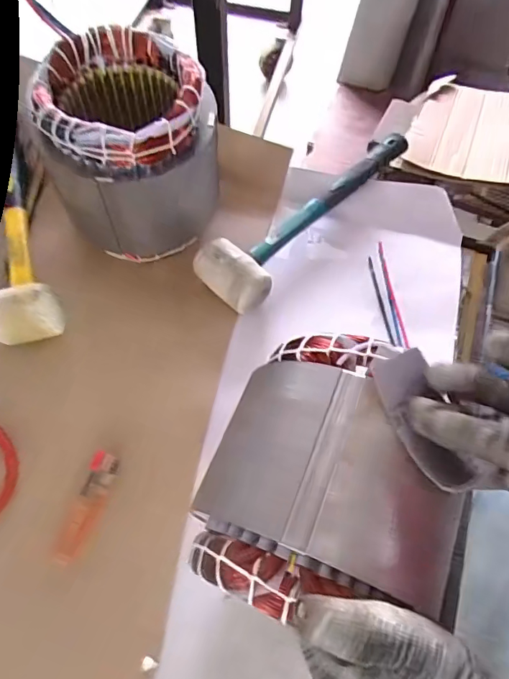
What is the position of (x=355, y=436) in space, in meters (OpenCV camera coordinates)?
(0.054, 0.052, 0.251)

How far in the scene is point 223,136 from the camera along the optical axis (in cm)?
50.9

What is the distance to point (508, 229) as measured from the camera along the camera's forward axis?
978 mm

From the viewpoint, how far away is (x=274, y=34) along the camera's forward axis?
169.5cm

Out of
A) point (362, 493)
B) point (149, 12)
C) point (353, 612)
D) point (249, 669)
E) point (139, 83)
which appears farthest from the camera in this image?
point (149, 12)

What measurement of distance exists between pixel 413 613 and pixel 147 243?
365 millimetres

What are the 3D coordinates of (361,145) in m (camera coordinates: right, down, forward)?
(0.352, -0.638, 1.550)

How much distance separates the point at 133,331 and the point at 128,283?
50 millimetres

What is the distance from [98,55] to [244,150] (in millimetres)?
168

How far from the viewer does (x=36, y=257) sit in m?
0.486

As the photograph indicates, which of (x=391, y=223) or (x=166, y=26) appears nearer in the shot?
(x=391, y=223)

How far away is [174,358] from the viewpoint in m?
0.461

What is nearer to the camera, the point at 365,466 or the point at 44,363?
the point at 365,466

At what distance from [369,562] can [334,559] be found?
19mm

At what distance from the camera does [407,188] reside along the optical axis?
20.34 inches

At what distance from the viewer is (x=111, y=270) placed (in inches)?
18.32

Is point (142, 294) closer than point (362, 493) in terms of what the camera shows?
No

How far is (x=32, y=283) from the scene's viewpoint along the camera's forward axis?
42.2cm

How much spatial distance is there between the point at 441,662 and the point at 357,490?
3.21 inches

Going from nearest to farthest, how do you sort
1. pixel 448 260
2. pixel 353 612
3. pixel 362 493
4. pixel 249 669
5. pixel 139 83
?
1. pixel 353 612
2. pixel 362 493
3. pixel 249 669
4. pixel 139 83
5. pixel 448 260

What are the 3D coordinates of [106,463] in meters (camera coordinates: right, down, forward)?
(-0.120, 0.101, 0.382)

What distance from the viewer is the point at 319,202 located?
1.602ft

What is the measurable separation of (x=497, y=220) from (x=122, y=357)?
0.946 meters
